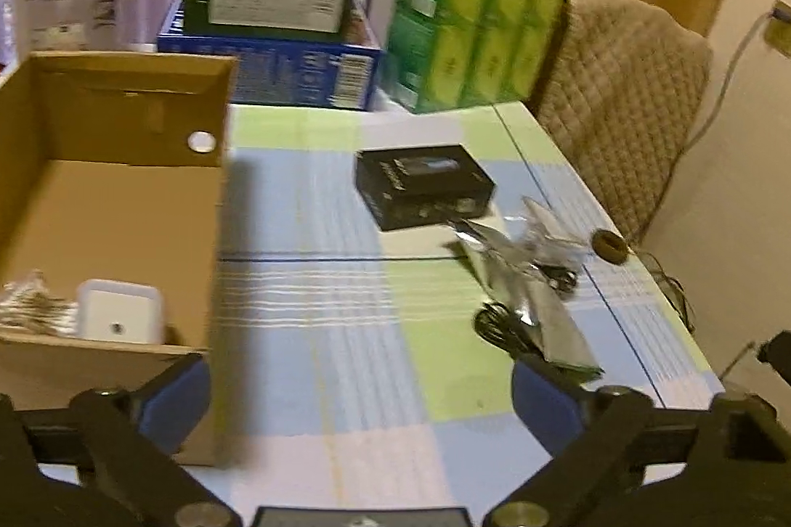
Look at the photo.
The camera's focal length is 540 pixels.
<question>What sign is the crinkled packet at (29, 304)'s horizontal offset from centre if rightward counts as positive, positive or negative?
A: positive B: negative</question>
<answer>B: negative</answer>
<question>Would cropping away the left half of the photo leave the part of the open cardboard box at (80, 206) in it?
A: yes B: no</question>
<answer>B: no</answer>
